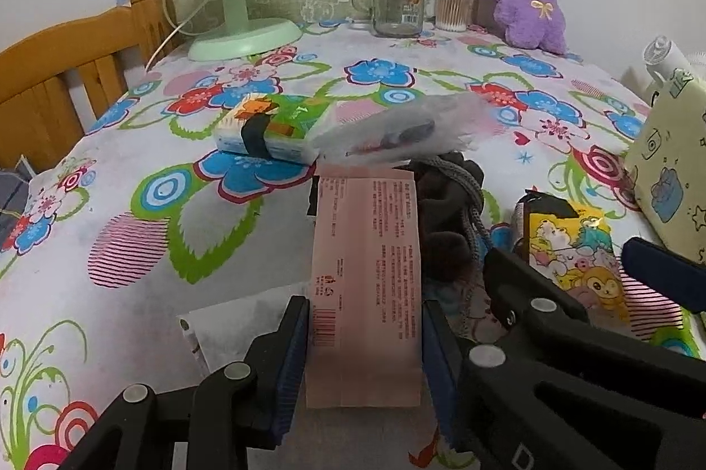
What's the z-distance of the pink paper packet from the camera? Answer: 12.1 cm
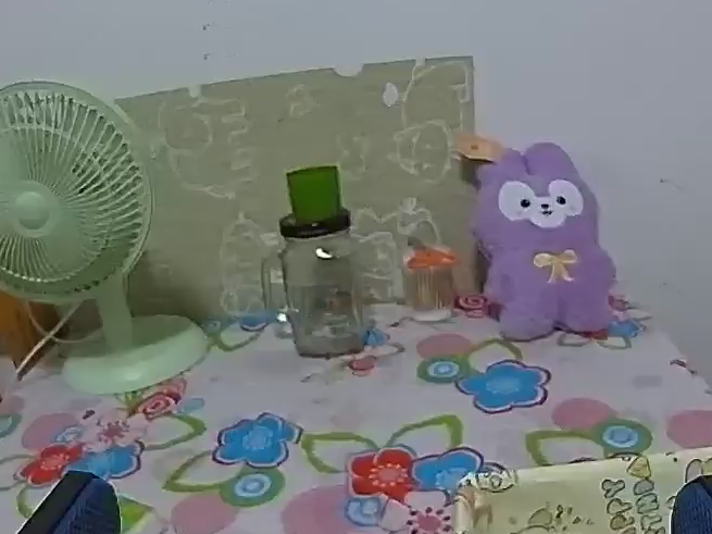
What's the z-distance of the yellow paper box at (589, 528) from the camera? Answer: 30.9 cm
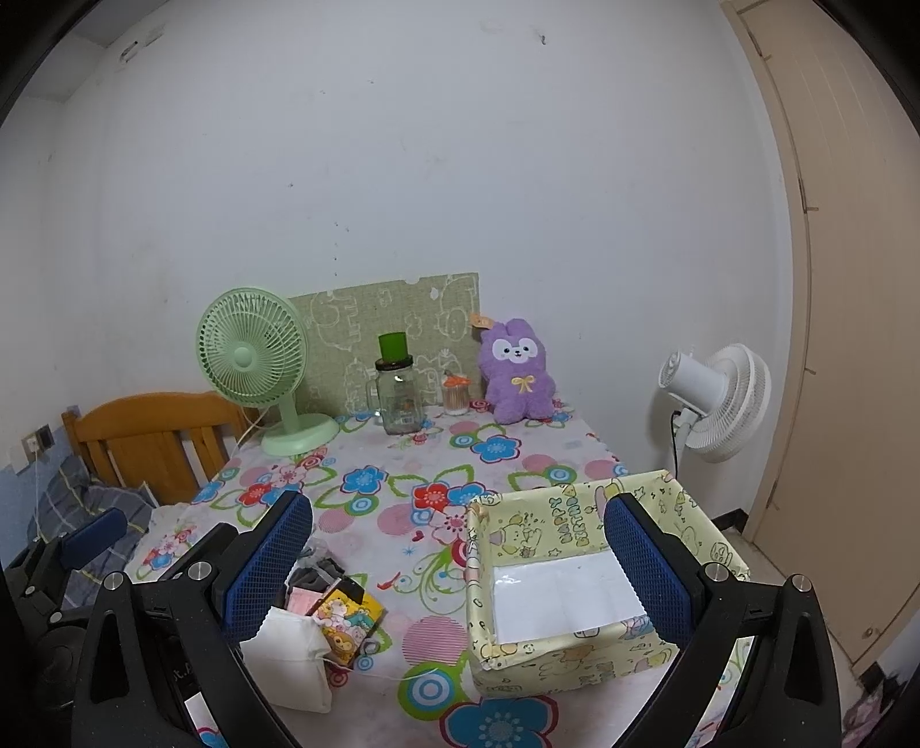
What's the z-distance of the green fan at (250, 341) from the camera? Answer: 50.5 cm
